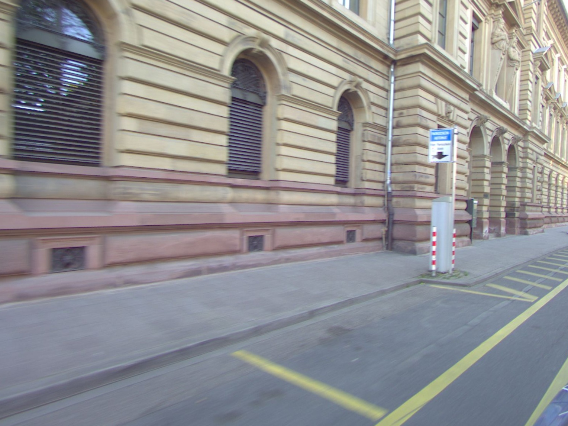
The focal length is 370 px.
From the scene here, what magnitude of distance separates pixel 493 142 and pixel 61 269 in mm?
17189

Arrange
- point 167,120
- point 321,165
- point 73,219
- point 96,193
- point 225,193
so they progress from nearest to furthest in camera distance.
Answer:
1. point 73,219
2. point 96,193
3. point 167,120
4. point 225,193
5. point 321,165

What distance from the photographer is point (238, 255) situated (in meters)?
7.09

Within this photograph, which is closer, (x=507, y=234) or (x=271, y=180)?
(x=271, y=180)

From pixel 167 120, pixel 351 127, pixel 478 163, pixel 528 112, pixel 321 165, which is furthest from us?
pixel 528 112

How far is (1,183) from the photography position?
4.46 m

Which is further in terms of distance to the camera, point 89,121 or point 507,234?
point 507,234

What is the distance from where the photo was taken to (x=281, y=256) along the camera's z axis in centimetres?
787

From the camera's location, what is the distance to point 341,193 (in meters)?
10.2

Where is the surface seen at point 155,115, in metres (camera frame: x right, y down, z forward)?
(-2.07, -1.51, 5.89)

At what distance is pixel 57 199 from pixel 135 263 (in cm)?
143

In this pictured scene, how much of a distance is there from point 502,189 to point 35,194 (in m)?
19.2

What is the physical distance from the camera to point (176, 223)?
19.8 feet

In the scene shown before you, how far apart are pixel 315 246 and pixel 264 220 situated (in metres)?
1.82

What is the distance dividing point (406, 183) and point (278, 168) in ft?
15.6

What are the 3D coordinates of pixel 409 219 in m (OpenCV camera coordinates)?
(3.62, 0.17, 10.77)

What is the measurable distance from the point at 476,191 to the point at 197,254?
1419 centimetres

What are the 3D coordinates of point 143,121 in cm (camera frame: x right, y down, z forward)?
(-222, -139, 578)

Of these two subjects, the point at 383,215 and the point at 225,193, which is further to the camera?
the point at 383,215

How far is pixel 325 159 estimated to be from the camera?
915cm

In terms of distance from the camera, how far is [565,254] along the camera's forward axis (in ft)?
41.8

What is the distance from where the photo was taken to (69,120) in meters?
5.56

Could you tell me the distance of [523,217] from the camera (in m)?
20.7
